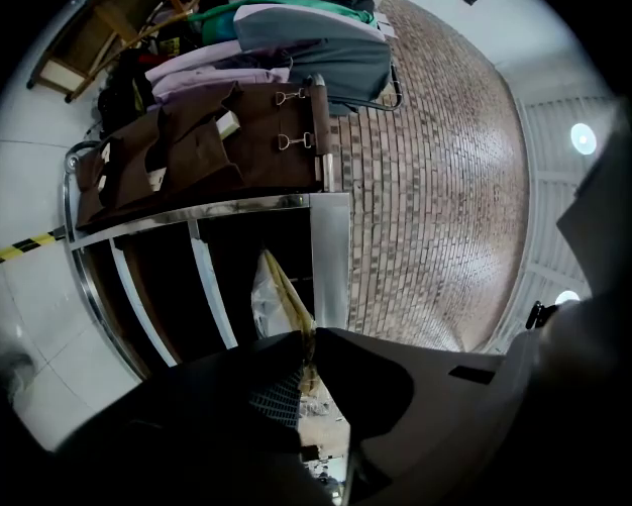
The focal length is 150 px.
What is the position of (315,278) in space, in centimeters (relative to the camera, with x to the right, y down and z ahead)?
(-0.1, 5.1, 30.5)

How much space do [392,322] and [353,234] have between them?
81.1 centimetres

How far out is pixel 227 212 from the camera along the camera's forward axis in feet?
0.77

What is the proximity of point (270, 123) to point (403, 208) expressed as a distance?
34.45 inches

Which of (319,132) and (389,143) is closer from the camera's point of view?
(319,132)

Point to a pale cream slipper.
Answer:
(275, 295)

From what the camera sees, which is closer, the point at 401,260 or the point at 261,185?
the point at 261,185

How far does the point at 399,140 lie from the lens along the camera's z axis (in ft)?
2.39

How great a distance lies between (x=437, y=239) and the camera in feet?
3.15

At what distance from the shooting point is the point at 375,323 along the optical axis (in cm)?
105.8

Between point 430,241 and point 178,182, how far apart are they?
1309 millimetres

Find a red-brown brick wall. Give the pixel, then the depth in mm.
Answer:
[434,180], 833 mm

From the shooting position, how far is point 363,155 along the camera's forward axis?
2.371ft

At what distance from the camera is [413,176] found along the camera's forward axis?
80.1cm

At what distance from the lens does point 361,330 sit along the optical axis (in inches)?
41.56

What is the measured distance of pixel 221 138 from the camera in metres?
0.18

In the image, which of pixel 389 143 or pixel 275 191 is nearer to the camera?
pixel 275 191

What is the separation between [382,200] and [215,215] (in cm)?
83.2

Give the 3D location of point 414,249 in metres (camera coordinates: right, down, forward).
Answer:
(0.668, -0.020, 0.941)
